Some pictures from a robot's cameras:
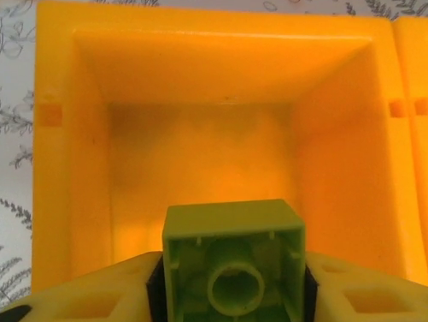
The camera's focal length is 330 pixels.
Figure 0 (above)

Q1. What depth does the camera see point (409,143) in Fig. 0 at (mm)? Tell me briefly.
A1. I'd estimate 111 mm.

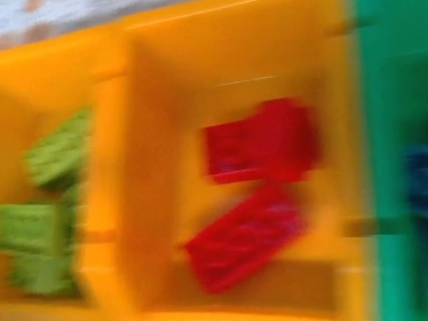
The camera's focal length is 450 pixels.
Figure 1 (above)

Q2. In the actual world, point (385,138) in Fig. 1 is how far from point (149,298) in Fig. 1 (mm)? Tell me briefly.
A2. Roughly 141 mm.

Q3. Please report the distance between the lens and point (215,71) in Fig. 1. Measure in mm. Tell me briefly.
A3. It's 285 mm away.

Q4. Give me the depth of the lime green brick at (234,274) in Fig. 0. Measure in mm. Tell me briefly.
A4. The camera is 83 mm from the lime green brick at (234,274) in Fig. 0.

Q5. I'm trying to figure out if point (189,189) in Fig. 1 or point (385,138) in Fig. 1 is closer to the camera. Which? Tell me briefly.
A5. Point (385,138) in Fig. 1.

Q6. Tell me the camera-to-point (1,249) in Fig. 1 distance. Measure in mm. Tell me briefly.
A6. Depth: 284 mm.

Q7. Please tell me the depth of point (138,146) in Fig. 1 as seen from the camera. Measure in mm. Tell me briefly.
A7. Estimated at 241 mm.

